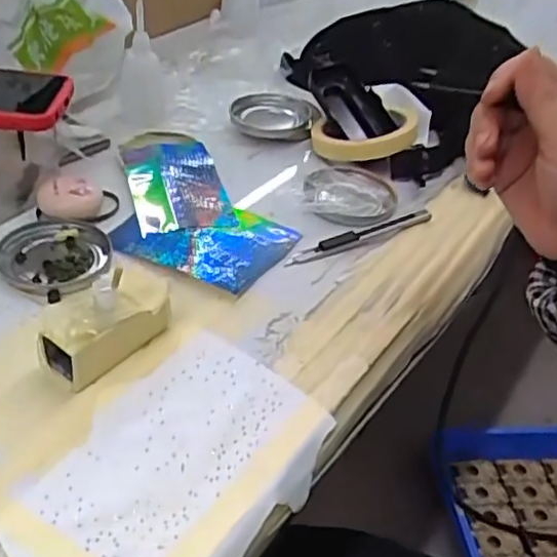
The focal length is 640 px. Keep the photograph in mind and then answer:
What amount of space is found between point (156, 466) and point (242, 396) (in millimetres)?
68

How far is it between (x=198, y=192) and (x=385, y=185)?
0.549 ft

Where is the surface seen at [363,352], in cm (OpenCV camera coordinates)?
(5.5, 4.8, 41.6)

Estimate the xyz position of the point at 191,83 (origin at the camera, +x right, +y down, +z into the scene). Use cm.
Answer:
(-9.9, -22.0, 73.6)

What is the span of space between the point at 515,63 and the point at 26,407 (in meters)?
0.335

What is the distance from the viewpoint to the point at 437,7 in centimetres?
71.1

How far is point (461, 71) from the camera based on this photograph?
2.449 ft

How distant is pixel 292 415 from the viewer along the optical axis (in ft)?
1.203

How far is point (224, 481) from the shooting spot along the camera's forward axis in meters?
0.329

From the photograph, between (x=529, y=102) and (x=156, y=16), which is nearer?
(x=529, y=102)

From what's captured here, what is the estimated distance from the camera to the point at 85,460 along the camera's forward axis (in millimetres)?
329

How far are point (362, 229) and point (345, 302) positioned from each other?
0.090 m

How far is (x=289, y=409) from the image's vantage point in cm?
37.4

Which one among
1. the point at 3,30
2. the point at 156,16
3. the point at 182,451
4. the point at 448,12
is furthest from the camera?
the point at 156,16

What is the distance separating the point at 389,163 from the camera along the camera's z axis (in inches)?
23.32

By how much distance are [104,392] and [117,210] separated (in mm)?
189

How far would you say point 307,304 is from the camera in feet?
1.478

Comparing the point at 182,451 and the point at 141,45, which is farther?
the point at 141,45

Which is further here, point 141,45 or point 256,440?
point 141,45

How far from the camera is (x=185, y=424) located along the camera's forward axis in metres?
0.354

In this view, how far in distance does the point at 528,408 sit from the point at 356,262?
3.528 ft

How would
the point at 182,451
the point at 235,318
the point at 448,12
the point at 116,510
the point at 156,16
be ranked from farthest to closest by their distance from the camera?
the point at 156,16 > the point at 448,12 > the point at 235,318 > the point at 182,451 > the point at 116,510

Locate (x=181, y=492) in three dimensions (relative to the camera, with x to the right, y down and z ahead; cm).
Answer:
(-5.0, 11.1, 32.1)
